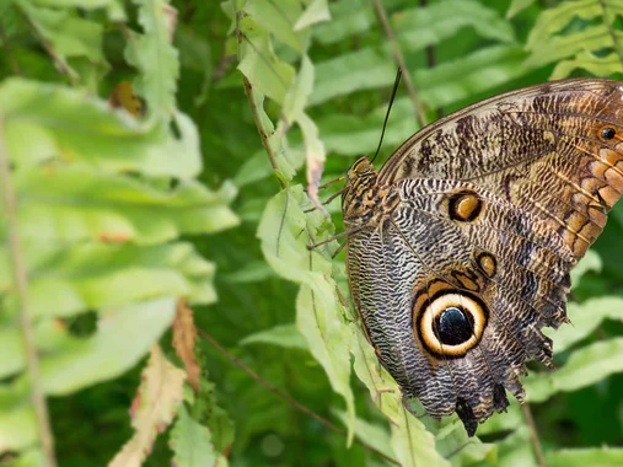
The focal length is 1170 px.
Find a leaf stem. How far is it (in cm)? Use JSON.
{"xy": [288, 397], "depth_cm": 28.4}
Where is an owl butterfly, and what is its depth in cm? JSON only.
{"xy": [489, 234], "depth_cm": 30.0}
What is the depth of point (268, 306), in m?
0.37
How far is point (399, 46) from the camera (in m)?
0.34
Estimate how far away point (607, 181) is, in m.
0.29
